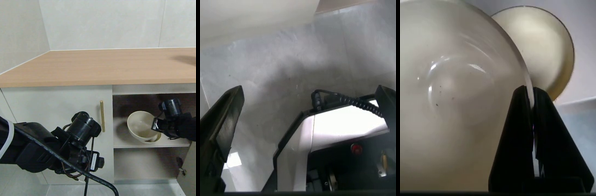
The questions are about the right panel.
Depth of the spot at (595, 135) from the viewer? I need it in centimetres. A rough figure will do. Depth: 57 cm.
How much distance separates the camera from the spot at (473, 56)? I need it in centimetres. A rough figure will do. 17 cm.
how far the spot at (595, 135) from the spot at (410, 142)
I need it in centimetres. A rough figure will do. roughly 58 cm
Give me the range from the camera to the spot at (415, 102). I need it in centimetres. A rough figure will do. That's 18 cm.
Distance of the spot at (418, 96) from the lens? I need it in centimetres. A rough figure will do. The spot at (418, 96) sits about 18 cm away.
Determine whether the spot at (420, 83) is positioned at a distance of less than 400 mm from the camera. yes
